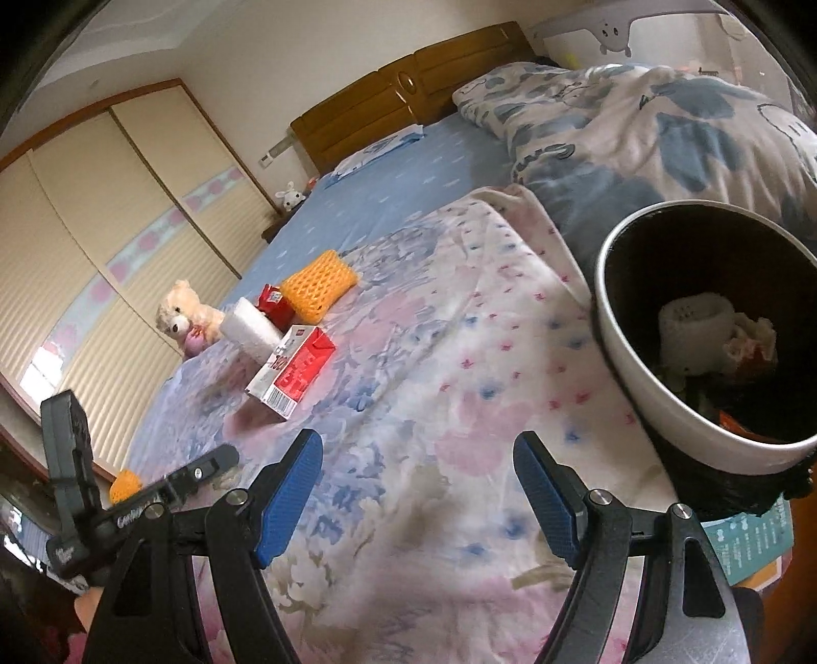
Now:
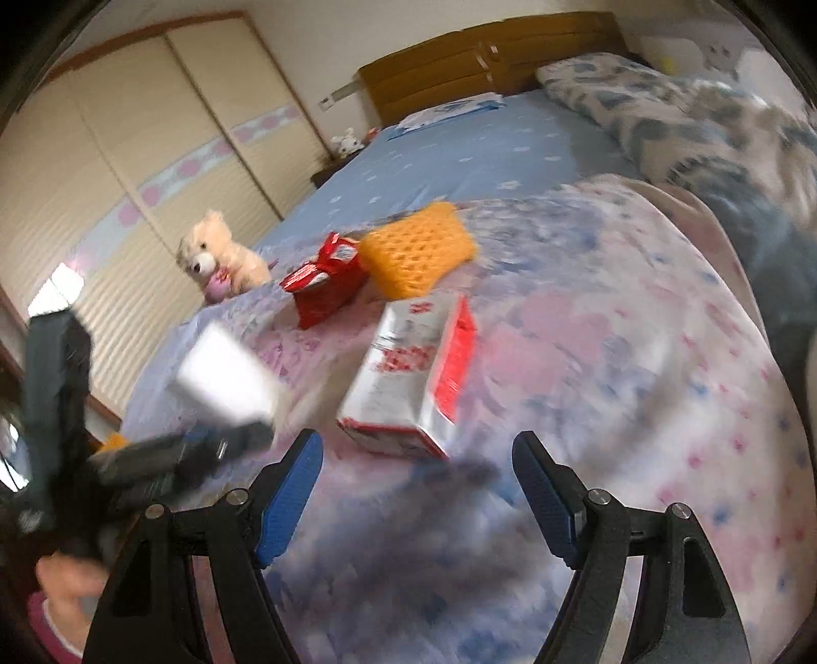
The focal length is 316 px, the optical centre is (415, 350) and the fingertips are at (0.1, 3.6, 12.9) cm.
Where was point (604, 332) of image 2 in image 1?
[420, 307]
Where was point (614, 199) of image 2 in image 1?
[459, 212]
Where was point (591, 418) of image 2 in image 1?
[403, 355]
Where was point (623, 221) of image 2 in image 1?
[457, 228]
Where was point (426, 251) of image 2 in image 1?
[318, 285]
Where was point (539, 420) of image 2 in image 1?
[375, 365]
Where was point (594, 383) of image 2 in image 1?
[408, 337]
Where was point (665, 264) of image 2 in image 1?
[477, 249]
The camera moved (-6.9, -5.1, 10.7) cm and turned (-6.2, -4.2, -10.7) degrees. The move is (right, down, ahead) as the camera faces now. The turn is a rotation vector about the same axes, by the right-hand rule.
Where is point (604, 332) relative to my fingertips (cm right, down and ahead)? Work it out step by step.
Same point in image 1: (420, 307)
Lens distortion: too large to triangulate
Depth ≈ 14.6 cm
Right of the camera ≈ 10.0 cm
Down from the camera ≈ -0.9 cm
Offset = (right, down, depth) − fingertips = (10.0, -0.9, 14.6) − (0.1, 3.6, 12.9) = (9.9, -4.5, 1.7) cm
Between the fingers? no
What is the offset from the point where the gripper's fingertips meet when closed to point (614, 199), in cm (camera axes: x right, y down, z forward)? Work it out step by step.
Same point in image 1: (459, 212)
Lens distortion: too large to triangulate
Depth ≈ 21.7 cm
Right of the camera ≈ 17.8 cm
Down from the camera ≈ -13.5 cm
Offset = (right, down, depth) − fingertips = (17.8, -13.5, 21.7) − (0.1, 3.6, 12.9) = (17.7, -17.1, 8.8) cm
Between the fingers? no
